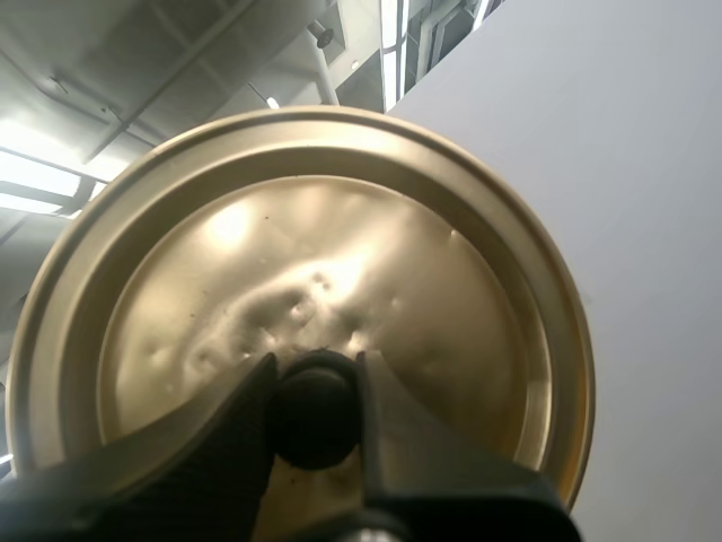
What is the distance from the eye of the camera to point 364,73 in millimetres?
2803

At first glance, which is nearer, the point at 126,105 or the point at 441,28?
the point at 126,105

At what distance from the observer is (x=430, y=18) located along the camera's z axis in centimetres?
271.4

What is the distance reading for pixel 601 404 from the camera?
0.42 meters

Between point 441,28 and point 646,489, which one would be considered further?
point 441,28

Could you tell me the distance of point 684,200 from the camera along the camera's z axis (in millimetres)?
421

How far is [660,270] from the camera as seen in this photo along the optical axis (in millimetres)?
422

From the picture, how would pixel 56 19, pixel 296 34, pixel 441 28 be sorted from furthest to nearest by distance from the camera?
pixel 441 28 → pixel 296 34 → pixel 56 19

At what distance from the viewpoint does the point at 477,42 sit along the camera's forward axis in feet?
1.42

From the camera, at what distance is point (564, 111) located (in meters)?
0.43

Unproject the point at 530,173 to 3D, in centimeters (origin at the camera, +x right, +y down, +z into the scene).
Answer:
(15.8, -9.4, 42.7)

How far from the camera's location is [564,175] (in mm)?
426

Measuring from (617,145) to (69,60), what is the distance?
1.86 m

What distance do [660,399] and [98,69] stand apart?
6.231ft

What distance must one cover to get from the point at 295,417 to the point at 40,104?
6.482 feet

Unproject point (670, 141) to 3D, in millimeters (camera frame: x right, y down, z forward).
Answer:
(294, -125, 423)

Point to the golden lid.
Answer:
(340,260)

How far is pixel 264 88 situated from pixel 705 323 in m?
2.08
